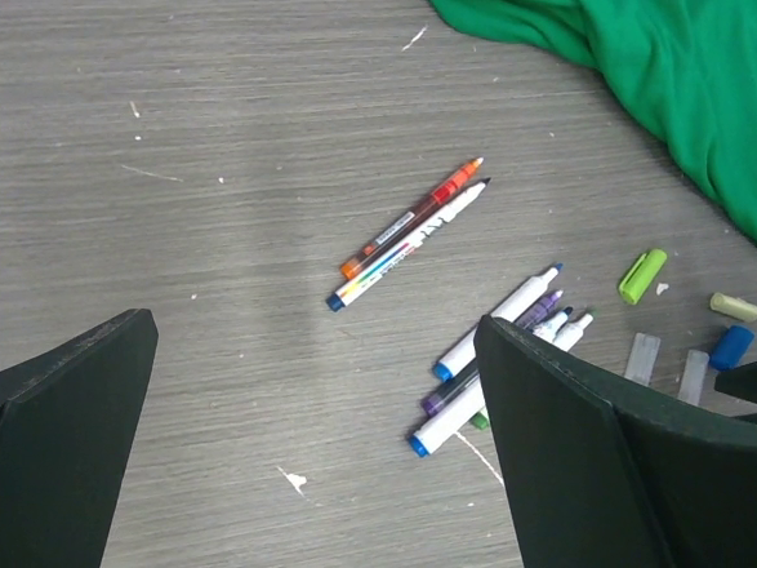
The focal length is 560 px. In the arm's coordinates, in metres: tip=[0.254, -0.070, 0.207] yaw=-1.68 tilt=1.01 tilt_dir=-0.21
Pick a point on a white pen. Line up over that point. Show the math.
White pen: pixel (353, 289)
Spot straight below the gripper: (264, 331)
Gap right in the picture ≈ 0.053 m
Gap up in the picture ≈ 0.025 m
Picture right, in the arm's axes = (cos(yaw), sin(yaw)) = (cos(-1.68), sin(-1.68)) = (-0.109, -0.994)
Picture up, in the arm's axes = (-sin(yaw), cos(yaw)) = (0.994, -0.109)
Move = gap right · picture right + gap up · picture up = 0.053 · (-0.109, -0.994) + 0.025 · (0.994, -0.109) = (0.019, -0.055) m
Target = tip + move = (0.254, -0.070) + (0.019, -0.055) = (0.273, -0.125) m
Distance to move = √(0.019² + (-0.055)²) = 0.058 m
Lined up to begin with (within 0.02 m)? 0.058 ≥ 0.02, so no
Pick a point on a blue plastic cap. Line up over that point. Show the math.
Blue plastic cap: pixel (737, 341)
Spot straight below the gripper: (264, 331)
Gap right in the picture ≈ 0.319 m
Gap up in the picture ≈ -0.007 m
Picture right, in the arm's axes = (cos(yaw), sin(yaw)) = (cos(-1.68), sin(-1.68)) = (-0.109, -0.994)
Picture up, in the arm's axes = (-sin(yaw), cos(yaw)) = (0.994, -0.109)
Move = gap right · picture right + gap up · picture up = 0.319 · (-0.109, -0.994) + (-0.007) · (0.994, -0.109) = (-0.042, -0.316) m
Target = tip + move = (0.254, -0.070) + (-0.042, -0.316) = (0.212, -0.386) m
Distance to move = √((-0.042)² + (-0.316)²) = 0.319 m
Lined up to begin with (within 0.02 m)? 0.319 ≥ 0.02, so no
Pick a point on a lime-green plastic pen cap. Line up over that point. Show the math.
Lime-green plastic pen cap: pixel (641, 274)
Spot straight below the gripper: (264, 331)
Gap right in the picture ≈ 0.250 m
Gap up in the picture ≈ 0.038 m
Picture right, in the arm's axes = (cos(yaw), sin(yaw)) = (cos(-1.68), sin(-1.68)) = (-0.109, -0.994)
Picture up, in the arm's axes = (-sin(yaw), cos(yaw)) = (0.994, -0.109)
Move = gap right · picture right + gap up · picture up = 0.250 · (-0.109, -0.994) + 0.038 · (0.994, -0.109) = (0.011, -0.253) m
Target = tip + move = (0.254, -0.070) + (0.011, -0.253) = (0.265, -0.323) m
Distance to move = √(0.011² + (-0.253)²) = 0.253 m
Lined up to begin with (within 0.02 m)? 0.253 ≥ 0.02, so no
